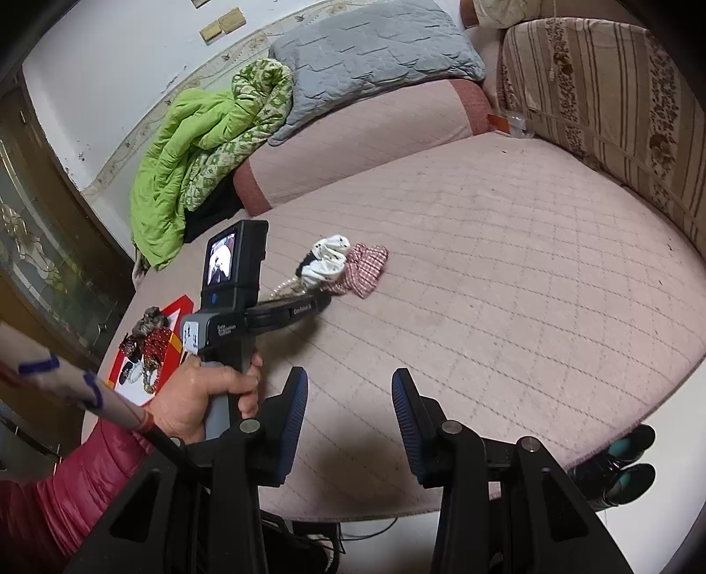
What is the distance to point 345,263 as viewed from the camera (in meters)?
0.330

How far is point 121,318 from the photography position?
38.51 inches

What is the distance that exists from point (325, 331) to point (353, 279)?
0.075 meters

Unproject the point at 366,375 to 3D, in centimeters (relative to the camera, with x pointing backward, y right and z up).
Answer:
(-25.6, 1.7, -6.9)

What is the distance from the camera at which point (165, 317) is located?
1.552ft

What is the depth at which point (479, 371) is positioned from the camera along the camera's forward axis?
8.45 inches

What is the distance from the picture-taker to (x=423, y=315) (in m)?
0.281

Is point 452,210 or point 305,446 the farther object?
point 452,210

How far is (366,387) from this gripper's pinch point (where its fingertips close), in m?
0.126

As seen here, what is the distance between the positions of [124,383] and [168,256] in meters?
0.490

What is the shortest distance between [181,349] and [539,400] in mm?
510

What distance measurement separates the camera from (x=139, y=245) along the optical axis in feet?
2.529

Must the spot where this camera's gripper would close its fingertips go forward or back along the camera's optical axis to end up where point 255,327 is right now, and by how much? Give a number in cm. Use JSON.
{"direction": "forward", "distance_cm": 8.6}

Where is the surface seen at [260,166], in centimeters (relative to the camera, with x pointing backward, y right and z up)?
(-67.7, -25.3, 39.6)

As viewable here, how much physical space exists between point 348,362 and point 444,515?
0.745 ft

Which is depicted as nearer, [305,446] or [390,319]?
[305,446]

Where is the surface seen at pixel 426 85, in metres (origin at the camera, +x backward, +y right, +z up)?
(-0.538, 0.214, 0.596)

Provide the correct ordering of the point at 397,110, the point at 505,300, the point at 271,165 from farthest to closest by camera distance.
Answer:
the point at 271,165 → the point at 397,110 → the point at 505,300

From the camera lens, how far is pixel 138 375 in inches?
16.19

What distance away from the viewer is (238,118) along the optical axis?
58.9 centimetres

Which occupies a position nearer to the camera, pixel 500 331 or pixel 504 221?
pixel 500 331

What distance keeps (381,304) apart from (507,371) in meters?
0.162

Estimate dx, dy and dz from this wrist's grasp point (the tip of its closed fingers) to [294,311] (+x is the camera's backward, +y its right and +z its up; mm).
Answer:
(-109, -49, 30)

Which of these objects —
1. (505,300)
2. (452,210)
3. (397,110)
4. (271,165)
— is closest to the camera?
(505,300)

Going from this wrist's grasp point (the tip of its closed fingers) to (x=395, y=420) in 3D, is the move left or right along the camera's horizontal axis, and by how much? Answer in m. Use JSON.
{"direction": "right", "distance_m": 0.039}

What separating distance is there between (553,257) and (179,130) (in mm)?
1005

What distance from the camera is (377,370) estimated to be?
25.6 cm
